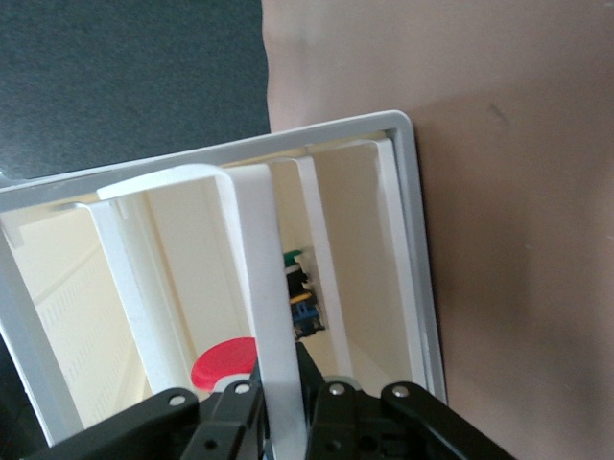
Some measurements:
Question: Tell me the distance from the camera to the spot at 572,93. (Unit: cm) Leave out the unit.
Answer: 16.7

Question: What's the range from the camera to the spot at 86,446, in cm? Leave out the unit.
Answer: 9.0

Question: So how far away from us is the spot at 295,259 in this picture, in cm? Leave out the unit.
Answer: 34.5

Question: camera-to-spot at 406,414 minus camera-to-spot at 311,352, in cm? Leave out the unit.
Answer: -27.4

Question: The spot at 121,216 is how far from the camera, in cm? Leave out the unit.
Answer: 23.4

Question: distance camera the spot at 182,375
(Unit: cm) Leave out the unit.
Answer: 26.2

